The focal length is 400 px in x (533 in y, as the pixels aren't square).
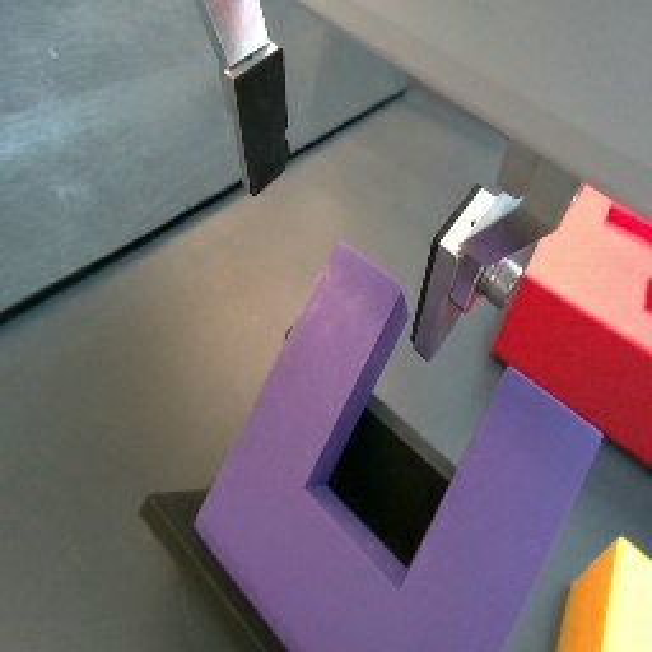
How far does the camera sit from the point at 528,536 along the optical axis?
117mm

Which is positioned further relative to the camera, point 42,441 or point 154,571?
point 42,441

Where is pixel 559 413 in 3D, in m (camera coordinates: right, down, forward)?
(0.074, 0.020, 0.121)

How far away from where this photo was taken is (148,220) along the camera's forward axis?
0.283 m

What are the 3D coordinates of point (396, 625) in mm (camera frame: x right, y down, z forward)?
(24, 70, 123)

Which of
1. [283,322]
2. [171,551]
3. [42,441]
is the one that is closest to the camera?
[171,551]

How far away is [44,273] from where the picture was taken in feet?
0.782

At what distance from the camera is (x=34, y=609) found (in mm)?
154

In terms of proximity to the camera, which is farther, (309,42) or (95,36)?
(309,42)

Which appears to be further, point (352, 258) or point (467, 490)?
point (352, 258)

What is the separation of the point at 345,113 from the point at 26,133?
30.2 centimetres

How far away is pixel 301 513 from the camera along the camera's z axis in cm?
13.8

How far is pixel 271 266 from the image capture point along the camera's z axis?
0.292 m

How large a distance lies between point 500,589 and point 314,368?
0.079m

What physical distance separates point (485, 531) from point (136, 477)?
0.154 metres

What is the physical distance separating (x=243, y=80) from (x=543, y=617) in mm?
210

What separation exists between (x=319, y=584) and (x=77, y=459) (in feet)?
0.430

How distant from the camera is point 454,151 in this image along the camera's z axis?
1.473 ft

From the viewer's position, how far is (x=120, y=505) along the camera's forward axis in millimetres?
181

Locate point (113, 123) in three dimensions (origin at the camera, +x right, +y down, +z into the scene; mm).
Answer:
(-144, -106, 276)

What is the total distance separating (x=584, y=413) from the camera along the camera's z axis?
0.792 feet

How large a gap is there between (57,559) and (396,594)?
0.140m

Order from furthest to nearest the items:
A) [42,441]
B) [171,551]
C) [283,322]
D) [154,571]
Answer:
[283,322]
[42,441]
[154,571]
[171,551]
